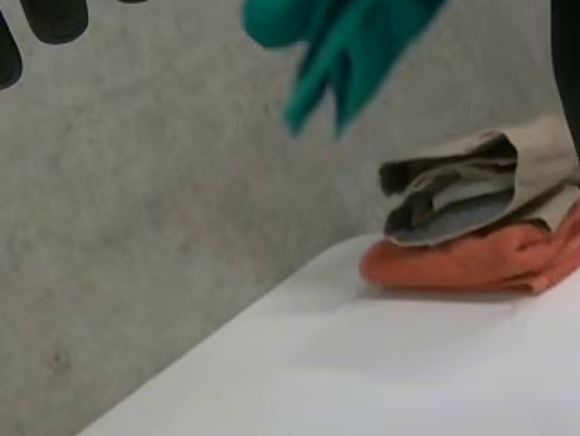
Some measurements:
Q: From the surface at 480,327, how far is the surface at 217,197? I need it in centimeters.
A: Approx. 40.8 centimeters.
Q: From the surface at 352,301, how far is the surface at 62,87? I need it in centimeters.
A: Approx. 38.1 centimeters.
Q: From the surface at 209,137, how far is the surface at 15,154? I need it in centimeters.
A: Approx. 24.9 centimeters.
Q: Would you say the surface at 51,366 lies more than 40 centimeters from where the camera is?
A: Yes.
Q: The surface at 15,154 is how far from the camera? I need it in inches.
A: Approx. 27.8 inches.
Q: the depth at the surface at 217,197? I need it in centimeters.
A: Approx. 87.3 centimeters.
